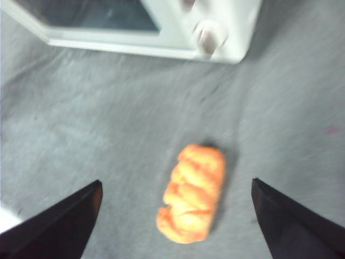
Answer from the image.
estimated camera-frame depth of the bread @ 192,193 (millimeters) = 251
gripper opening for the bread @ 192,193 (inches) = 2.3
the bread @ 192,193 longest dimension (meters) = 0.106
